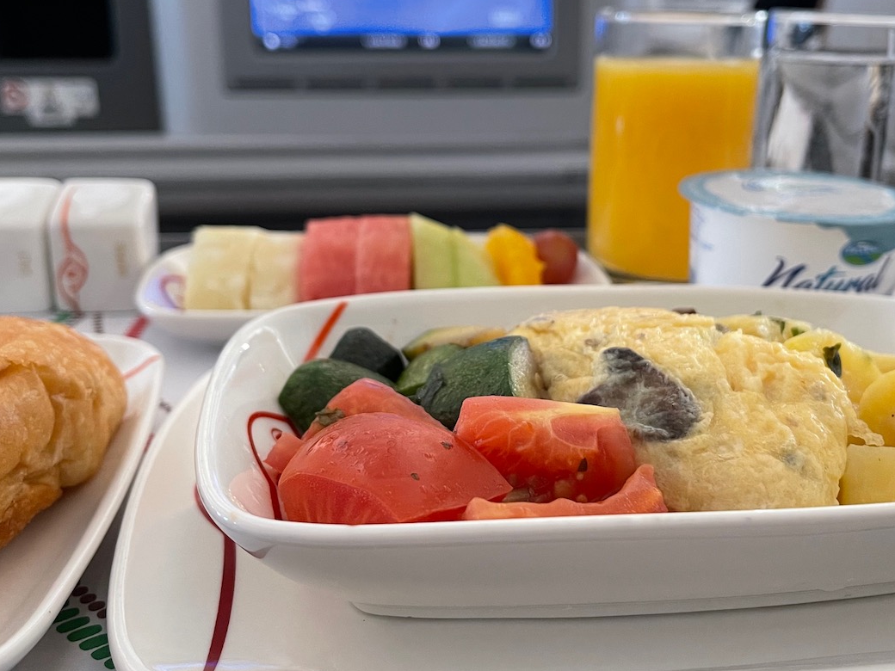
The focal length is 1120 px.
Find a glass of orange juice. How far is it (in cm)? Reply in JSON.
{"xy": [664, 128], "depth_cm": 41.4}
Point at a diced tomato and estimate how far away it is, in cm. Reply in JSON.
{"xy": [385, 473], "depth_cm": 21.3}
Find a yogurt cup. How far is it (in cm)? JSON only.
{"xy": [796, 229], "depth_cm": 31.4}
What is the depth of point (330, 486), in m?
0.21
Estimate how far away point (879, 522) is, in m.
0.20
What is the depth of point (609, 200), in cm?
43.1
